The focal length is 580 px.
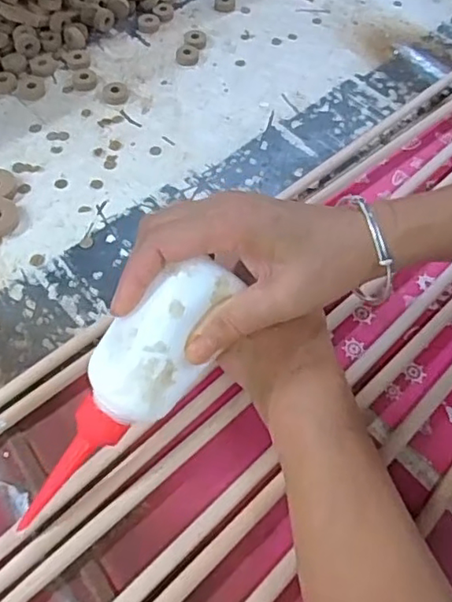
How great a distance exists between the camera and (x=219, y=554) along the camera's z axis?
364 millimetres

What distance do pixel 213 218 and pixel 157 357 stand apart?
0.265ft

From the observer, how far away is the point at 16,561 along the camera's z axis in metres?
0.354

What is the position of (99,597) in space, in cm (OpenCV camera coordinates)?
(-7.0, 15.8, 35.3)

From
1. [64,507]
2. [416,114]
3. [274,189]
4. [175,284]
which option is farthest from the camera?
[416,114]

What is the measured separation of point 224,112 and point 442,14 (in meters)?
0.330

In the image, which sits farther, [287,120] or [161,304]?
[287,120]

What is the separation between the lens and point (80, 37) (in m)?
0.591

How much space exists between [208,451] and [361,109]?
1.230ft

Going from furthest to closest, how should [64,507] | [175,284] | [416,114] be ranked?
1. [416,114]
2. [64,507]
3. [175,284]

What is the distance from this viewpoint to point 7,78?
0.561 meters

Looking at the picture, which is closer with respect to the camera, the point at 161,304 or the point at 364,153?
the point at 161,304

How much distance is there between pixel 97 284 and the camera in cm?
45.5

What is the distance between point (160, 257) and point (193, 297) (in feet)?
0.092

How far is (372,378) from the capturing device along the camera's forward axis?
429mm

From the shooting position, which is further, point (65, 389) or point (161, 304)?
point (65, 389)

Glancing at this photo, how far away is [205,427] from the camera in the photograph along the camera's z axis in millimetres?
398

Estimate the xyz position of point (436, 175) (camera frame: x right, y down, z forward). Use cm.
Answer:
(19.3, -11.7, 52.4)

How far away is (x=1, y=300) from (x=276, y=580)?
265 millimetres

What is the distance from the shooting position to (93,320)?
1.441 ft

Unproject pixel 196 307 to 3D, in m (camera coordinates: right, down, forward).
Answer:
(-0.016, 0.001, 0.322)

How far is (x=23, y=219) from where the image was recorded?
1.577ft

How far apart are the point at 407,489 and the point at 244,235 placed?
0.200 m
